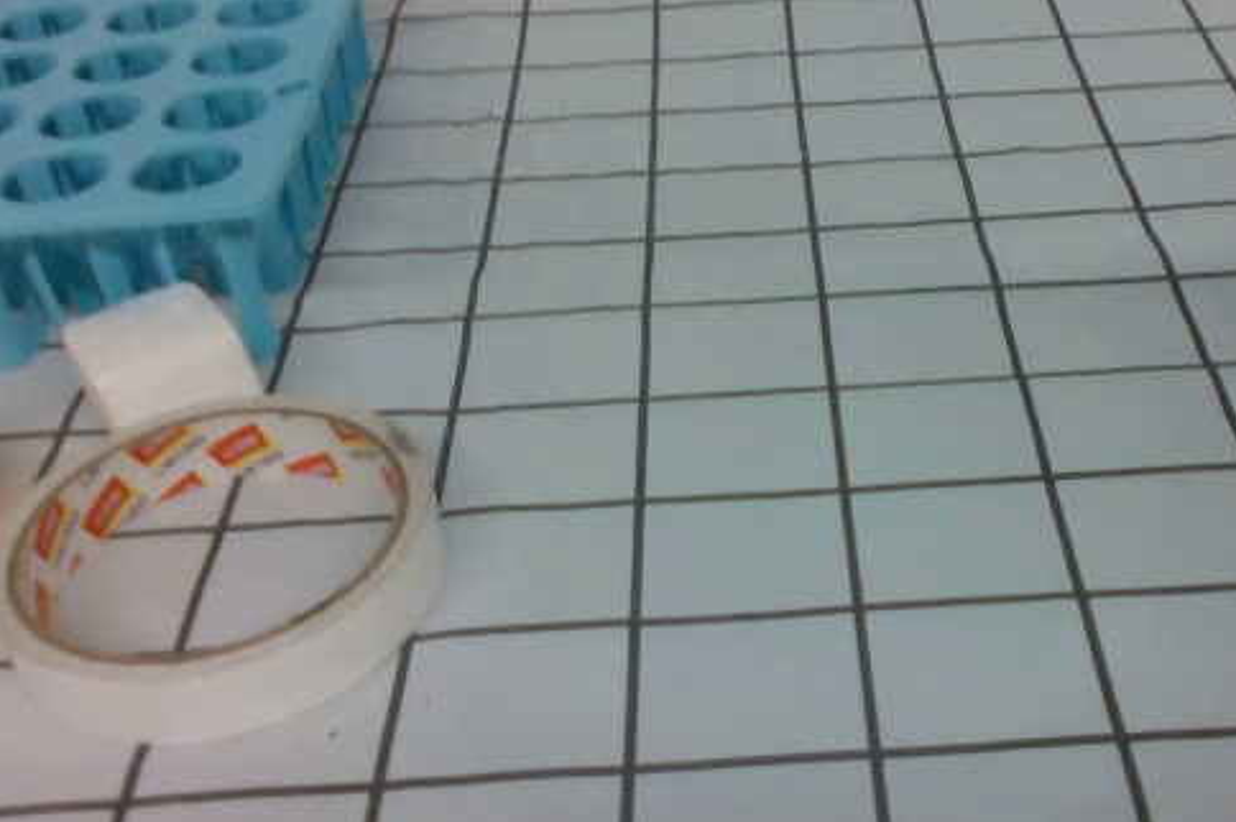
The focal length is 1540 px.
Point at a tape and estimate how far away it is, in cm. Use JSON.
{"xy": [228, 695], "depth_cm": 29.5}
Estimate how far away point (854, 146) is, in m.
0.481
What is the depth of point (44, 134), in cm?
39.4
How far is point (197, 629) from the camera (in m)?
0.324
